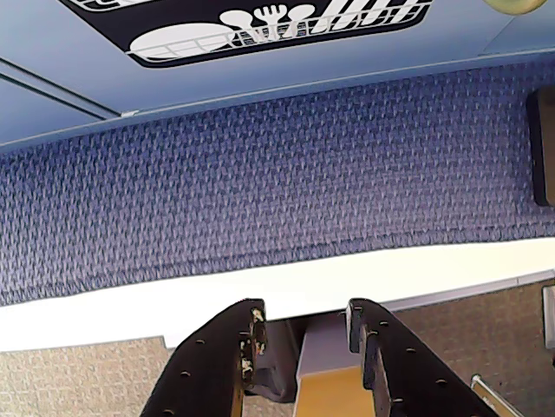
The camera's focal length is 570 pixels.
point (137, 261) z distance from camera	31.8 cm
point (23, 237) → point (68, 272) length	3.3 cm
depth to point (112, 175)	31.2 cm
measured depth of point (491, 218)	31.1 cm
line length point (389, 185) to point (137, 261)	14.7 cm
